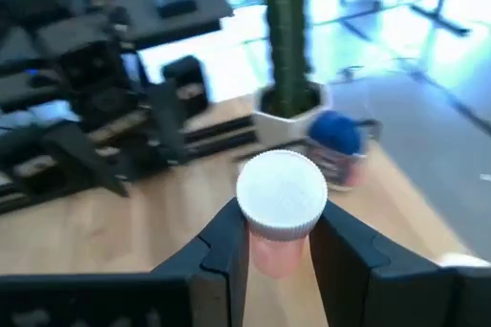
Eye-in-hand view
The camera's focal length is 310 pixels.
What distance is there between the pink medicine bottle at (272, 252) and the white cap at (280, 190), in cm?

As the crow flies, the pink medicine bottle to the white cap is 3.2 centimeters.

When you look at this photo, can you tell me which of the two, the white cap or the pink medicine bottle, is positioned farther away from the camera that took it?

Of the white cap and the pink medicine bottle, the one farther from the camera is the pink medicine bottle.

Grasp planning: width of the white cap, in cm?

The white cap has a width of 2.6 centimeters.

